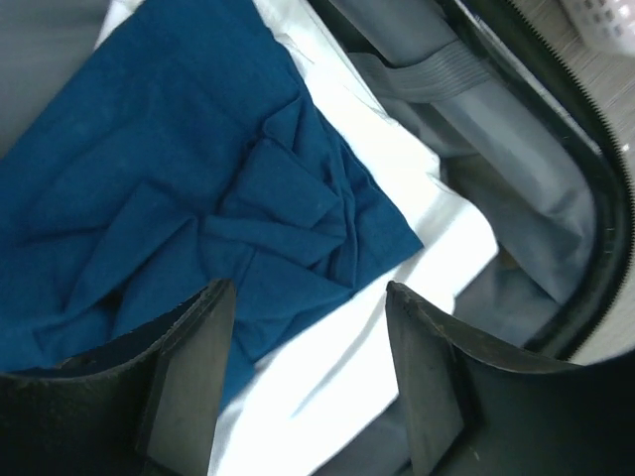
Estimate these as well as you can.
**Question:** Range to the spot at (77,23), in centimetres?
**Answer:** 21.8 cm

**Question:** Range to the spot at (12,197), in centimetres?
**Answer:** 18.8 cm

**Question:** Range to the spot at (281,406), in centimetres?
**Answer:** 23.4 cm

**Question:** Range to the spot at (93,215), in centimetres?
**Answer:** 19.3 cm

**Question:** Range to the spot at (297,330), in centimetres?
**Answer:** 21.9 cm

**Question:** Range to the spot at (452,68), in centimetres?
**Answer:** 17.5 cm

